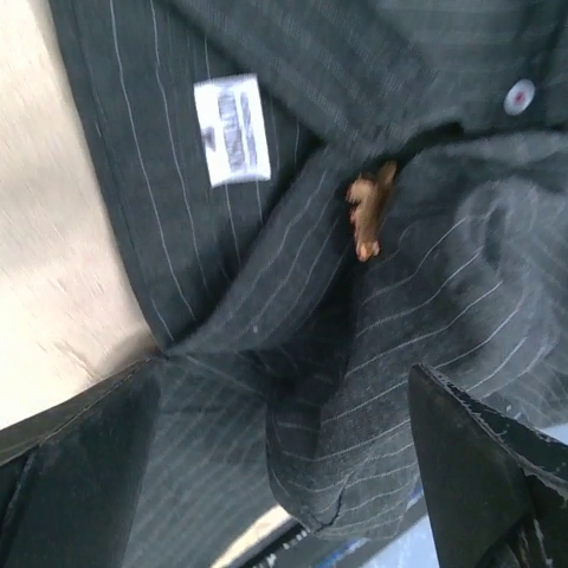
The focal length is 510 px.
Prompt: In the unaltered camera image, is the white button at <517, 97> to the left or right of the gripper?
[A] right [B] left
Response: [A] right

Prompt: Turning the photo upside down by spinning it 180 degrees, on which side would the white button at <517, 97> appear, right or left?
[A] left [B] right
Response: [A] left

